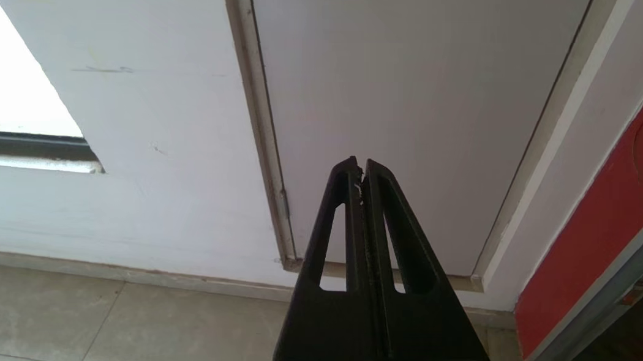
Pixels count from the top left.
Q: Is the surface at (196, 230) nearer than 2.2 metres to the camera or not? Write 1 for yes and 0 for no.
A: 1
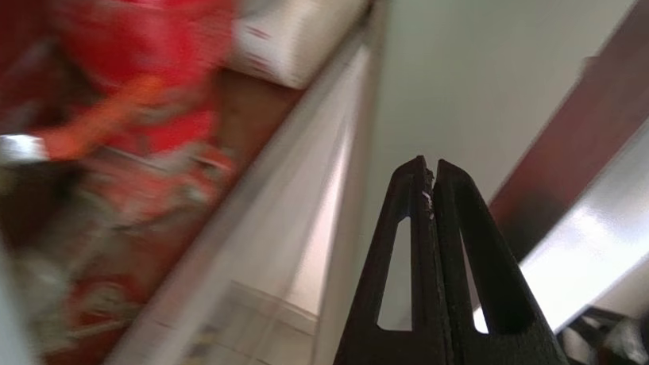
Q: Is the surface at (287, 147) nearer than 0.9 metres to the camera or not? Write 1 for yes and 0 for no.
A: 1
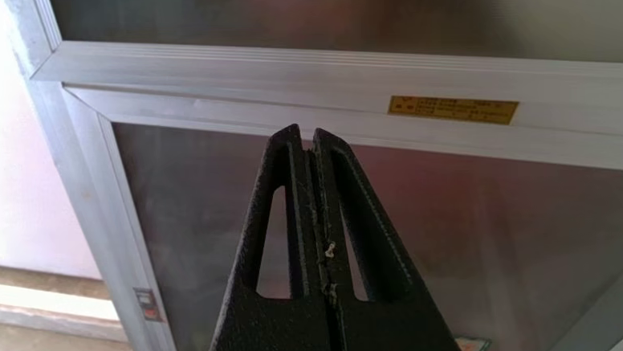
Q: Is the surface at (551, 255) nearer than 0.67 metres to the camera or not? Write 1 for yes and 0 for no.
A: 1
